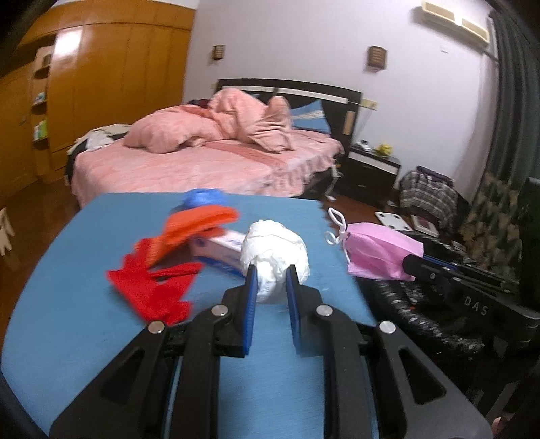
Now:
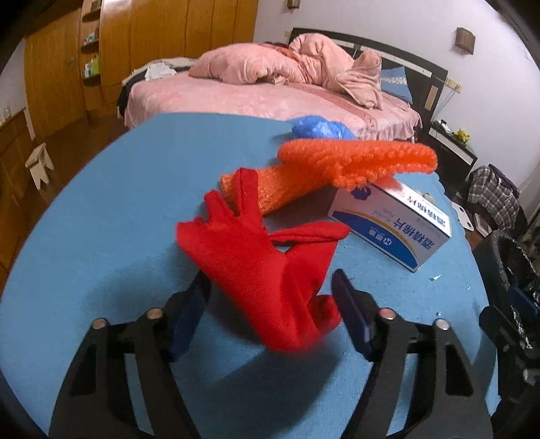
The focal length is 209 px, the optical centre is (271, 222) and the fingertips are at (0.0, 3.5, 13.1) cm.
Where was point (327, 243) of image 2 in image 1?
[189, 275]
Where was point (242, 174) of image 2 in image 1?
[142, 243]
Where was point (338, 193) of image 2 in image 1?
[190, 245]
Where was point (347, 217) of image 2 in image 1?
[203, 258]
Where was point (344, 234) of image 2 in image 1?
[199, 268]
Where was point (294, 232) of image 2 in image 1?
[165, 270]
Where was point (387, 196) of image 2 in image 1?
[210, 242]
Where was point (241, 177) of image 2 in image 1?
[141, 245]
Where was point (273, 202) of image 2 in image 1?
[157, 256]
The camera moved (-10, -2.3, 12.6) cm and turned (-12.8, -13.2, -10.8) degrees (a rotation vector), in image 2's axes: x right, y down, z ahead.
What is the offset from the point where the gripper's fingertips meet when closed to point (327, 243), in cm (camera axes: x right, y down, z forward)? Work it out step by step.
Match in image 1: (189, 275)
Lens distortion: too large to triangulate
Depth ≈ 16.3 cm
Right of the camera = (x - centre x) · depth / focal length = (327 - 271) · 16.3 / 209 = 4.4 cm
Down from the camera = (y - centre y) · depth / focal length = (243 - 222) · 16.3 / 209 = 1.6 cm
From the fingertips = (right, down, depth) - fingertips = (4.4, 1.6, 16.3) - (0.0, 3.5, 13.1) = (4.4, -1.9, 3.2) cm
Would closing now pinch that exact spot? no
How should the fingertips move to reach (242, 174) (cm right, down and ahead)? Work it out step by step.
Match in image 1: (142, 243)
Lens distortion: too large to triangulate
Depth ≈ 17.0 cm
Right of the camera = (x - centre x) · depth / focal length = (242 - 271) · 17.0 / 209 = -2.4 cm
Down from the camera = (y - centre y) · depth / focal length = (174 - 222) · 17.0 / 209 = -3.9 cm
From the fingertips = (right, down, depth) - fingertips = (-2.4, -3.9, 17.0) - (0.0, 3.5, 13.1) = (-2.4, -7.4, 3.9) cm
Would closing now pinch that exact spot? no
